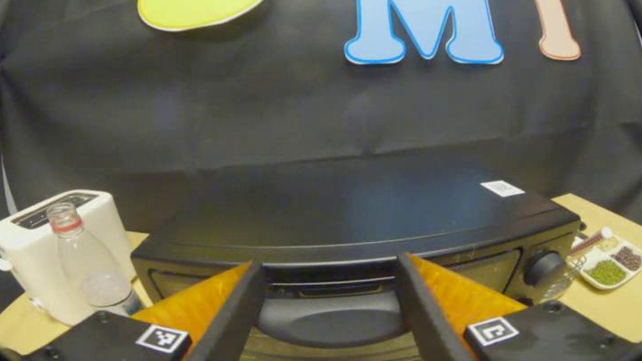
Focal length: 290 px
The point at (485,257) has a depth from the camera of 16.8 centimetres.
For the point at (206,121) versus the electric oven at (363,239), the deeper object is the point at (206,121).
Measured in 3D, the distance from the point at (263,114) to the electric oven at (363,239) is 38.0 centimetres.
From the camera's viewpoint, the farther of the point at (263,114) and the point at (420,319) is the point at (263,114).
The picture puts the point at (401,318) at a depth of 13.3 centimetres.
